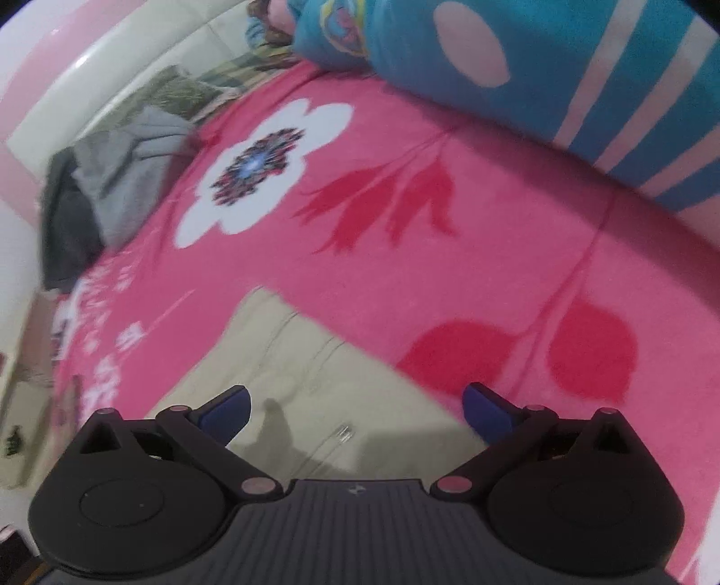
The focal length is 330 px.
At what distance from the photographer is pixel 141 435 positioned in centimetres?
7.3

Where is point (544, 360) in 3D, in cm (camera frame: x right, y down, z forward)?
(8.3, 2.5, 12.9)

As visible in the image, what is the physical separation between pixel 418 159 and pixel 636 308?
17.9 centimetres

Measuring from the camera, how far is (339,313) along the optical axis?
0.630ft

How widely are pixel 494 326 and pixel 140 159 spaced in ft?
1.924

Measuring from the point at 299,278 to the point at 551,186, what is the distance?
17.2cm

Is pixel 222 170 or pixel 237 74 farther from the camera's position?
pixel 237 74

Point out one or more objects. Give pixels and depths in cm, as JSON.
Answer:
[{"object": "blue quilt", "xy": [562, 67], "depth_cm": 10.7}]

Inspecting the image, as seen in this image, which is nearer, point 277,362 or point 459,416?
point 459,416

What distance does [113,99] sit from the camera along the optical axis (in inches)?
23.84

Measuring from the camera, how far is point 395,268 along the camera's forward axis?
19.1 centimetres

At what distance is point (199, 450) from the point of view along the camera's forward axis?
0.223 feet

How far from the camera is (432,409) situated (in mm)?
132

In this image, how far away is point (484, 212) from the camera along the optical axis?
18.2 centimetres

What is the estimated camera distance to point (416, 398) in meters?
0.142

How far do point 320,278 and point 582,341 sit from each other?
6.13 inches

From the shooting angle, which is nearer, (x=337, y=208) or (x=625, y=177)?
(x=625, y=177)

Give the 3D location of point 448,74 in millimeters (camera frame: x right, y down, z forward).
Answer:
(69, -167, 195)
